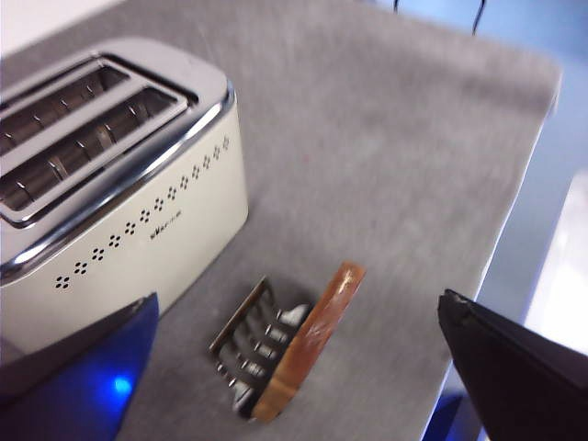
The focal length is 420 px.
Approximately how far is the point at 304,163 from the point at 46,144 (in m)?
0.312

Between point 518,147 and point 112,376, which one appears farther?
point 518,147

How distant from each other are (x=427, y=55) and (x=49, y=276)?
0.669 metres

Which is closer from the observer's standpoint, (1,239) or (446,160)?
(1,239)

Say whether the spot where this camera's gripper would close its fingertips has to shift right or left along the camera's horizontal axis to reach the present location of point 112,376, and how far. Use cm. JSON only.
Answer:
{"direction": "left", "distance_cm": 4.6}

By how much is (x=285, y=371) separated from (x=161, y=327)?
0.589 ft

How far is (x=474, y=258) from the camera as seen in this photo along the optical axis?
1.507 ft

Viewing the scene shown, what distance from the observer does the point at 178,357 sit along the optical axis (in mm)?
387

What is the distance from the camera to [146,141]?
0.972 feet

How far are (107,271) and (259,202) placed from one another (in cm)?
23.1

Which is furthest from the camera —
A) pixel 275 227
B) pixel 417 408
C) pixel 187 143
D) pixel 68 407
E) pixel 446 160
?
pixel 446 160

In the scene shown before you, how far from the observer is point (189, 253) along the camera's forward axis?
14.86 inches

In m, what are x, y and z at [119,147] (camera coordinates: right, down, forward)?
(-0.126, -0.051, 0.291)

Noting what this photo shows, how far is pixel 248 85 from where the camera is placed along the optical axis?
2.137ft

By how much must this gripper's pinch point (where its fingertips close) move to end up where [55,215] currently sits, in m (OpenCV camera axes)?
(-0.149, -0.030, 0.122)

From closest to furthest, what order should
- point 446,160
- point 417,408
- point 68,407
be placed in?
point 68,407 → point 417,408 → point 446,160

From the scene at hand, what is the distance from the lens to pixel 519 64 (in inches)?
27.72

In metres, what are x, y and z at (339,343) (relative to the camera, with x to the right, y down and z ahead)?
(0.037, 0.117, 0.399)

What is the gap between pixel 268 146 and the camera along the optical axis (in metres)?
0.564

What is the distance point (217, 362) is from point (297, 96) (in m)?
0.414

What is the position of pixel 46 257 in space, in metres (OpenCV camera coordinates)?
(-0.150, 0.022, 0.248)

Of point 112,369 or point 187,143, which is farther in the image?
point 187,143

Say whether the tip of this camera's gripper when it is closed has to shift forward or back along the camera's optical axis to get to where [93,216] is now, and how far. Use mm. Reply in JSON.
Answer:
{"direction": "forward", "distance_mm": 129}

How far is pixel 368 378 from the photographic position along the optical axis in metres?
0.380

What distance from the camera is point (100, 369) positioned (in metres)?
0.098

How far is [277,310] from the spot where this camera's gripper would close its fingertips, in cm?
29.1

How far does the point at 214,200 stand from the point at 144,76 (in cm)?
11.8
